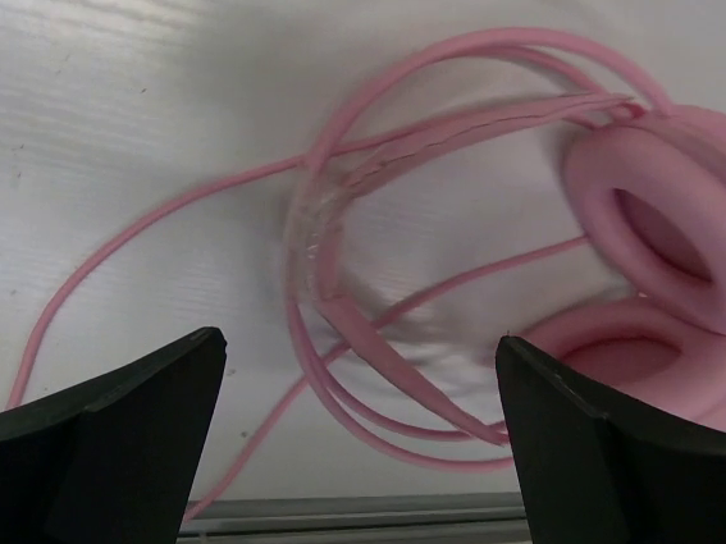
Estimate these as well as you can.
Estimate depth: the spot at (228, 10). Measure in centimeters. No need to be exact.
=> Roughly 18 cm from the viewpoint.
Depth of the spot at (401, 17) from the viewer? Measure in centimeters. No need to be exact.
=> Looks like 20 cm.
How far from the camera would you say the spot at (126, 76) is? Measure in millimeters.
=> I'd say 184 mm.
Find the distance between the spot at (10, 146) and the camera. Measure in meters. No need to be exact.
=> It's about 0.18 m away.
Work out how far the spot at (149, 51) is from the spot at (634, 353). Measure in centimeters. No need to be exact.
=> Close to 24 cm.
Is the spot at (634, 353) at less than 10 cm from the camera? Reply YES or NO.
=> NO
